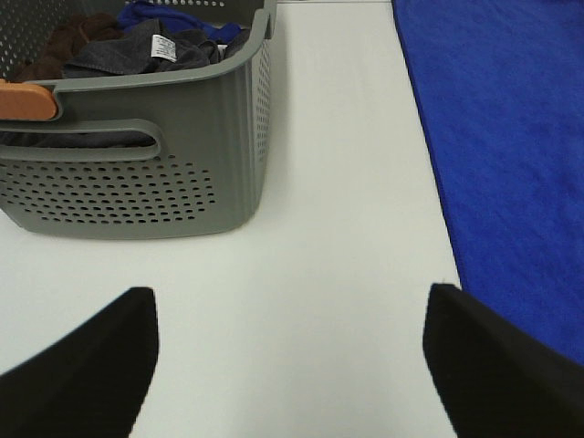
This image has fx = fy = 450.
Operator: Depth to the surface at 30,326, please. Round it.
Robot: about 37cm
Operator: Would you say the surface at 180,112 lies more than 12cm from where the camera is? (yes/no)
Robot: yes
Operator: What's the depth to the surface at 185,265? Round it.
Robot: about 40cm
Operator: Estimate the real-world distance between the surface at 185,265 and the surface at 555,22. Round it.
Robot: about 61cm
